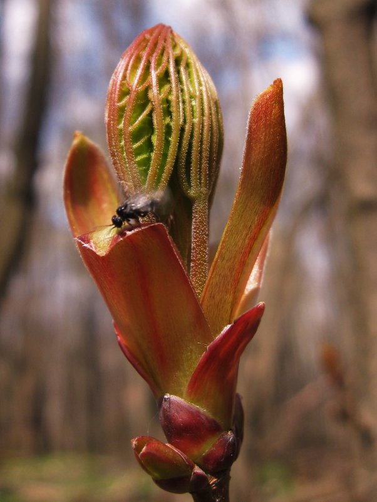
1. What's the grasp width for the bud at (168,135) (cm)? Leave out the unit.
1.0
2. What is the distance between the camera and the bud at (168,135) (cm)? Leave out the unit.
7.2
3. What's the depth of the fly at (135,210) in this frame (cm)? Leave out the unit.
6.9
